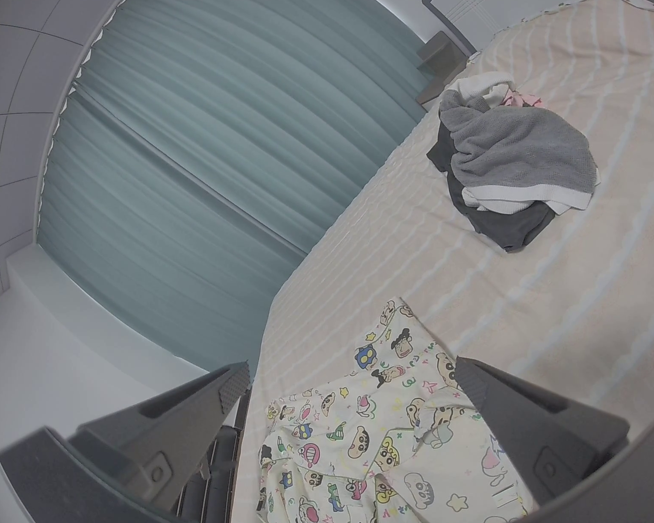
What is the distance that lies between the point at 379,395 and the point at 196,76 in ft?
5.937

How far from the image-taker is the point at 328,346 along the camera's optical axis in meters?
0.552

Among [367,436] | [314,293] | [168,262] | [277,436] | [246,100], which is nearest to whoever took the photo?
[367,436]

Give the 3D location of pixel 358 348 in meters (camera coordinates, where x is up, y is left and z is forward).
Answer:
(-0.182, -0.065, 0.445)

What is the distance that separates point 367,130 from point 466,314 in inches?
52.97

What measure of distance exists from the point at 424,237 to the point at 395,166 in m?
0.566

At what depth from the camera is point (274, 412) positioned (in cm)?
57.5

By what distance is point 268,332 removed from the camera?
3.647ft

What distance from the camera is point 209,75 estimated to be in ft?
3.394

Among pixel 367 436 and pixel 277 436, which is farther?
pixel 277 436

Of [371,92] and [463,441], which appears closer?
[463,441]

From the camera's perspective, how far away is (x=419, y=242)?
1.522ft

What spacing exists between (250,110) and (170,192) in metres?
0.768

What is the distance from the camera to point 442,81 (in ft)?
3.314

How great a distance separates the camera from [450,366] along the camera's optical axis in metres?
0.248

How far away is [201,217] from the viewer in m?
1.401

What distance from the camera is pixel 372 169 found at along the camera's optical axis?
136.5 centimetres

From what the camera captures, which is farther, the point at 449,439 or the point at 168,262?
the point at 168,262

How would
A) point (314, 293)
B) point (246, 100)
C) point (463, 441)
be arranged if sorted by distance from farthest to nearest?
point (246, 100) > point (314, 293) > point (463, 441)

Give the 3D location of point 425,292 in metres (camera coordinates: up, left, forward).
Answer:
(-0.057, -0.176, 0.371)

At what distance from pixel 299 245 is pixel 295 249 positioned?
1.57 inches

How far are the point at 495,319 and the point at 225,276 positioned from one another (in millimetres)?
1688

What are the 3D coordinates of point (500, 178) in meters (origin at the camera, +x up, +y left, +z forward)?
(0.126, -0.262, 0.263)
